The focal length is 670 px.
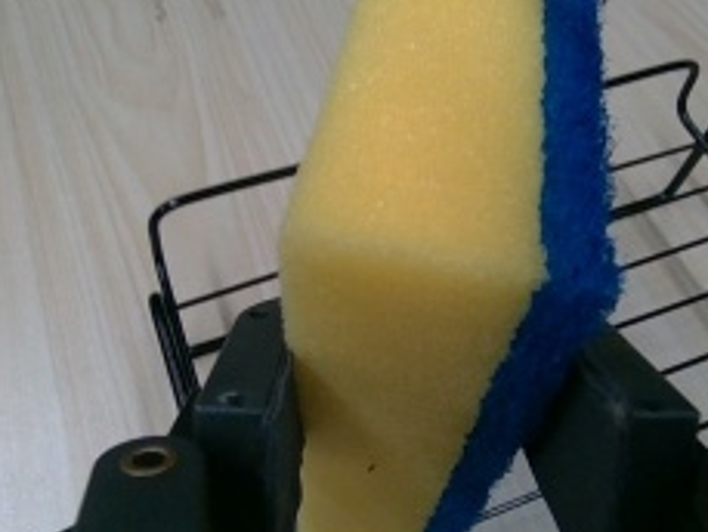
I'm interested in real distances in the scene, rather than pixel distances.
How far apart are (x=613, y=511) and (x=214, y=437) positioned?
4.3 cm

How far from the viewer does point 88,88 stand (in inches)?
11.70

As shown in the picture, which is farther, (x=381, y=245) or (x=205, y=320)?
(x=205, y=320)

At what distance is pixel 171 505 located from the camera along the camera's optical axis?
2.37 inches

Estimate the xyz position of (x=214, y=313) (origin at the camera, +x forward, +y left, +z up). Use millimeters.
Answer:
(239, 50, -17)

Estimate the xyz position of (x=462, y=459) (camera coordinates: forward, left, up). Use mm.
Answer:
(85, -14, -25)

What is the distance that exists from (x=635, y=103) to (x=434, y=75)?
26.0cm

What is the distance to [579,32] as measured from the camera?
0.079 meters

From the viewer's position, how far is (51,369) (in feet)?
0.742

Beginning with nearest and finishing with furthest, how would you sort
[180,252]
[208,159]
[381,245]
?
1. [381,245]
2. [180,252]
3. [208,159]

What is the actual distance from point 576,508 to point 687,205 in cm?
22.8

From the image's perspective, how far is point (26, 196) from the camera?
0.868 ft

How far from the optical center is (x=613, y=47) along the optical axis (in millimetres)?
321

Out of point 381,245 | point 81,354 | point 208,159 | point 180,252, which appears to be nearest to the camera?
point 381,245

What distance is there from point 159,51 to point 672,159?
0.230 metres

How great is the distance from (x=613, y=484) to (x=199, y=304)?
0.191 metres

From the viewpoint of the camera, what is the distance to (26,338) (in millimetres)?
232

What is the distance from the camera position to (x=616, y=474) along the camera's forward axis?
0.227 ft

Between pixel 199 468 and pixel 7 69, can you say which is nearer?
pixel 199 468

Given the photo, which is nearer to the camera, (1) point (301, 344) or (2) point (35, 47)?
(1) point (301, 344)

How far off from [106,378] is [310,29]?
18.8 cm

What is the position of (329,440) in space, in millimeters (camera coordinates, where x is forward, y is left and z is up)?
(88, 3, -23)

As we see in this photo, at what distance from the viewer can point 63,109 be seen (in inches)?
11.40
